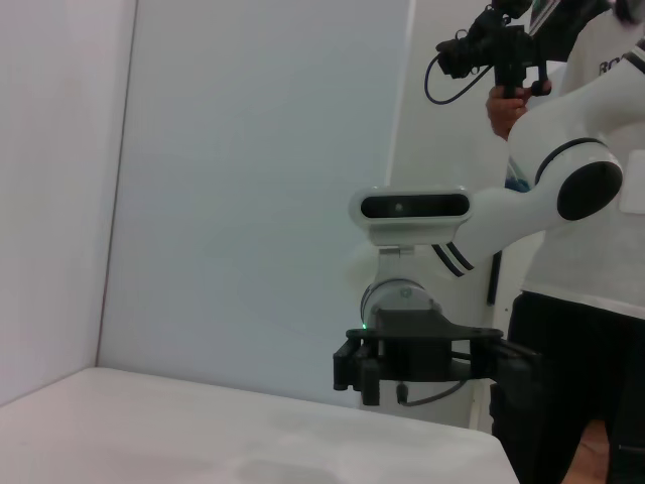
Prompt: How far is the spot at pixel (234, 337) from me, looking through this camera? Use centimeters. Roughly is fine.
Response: 89 centimeters.

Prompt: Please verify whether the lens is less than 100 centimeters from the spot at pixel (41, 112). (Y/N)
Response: Y.

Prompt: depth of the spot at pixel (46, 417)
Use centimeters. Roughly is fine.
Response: 69 centimeters.

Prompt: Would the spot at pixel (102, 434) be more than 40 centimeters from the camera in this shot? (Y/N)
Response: Y.

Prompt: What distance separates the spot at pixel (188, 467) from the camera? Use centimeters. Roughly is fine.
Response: 62 centimeters.

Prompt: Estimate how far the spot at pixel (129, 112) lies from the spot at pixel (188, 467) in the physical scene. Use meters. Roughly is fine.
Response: 0.50 meters.

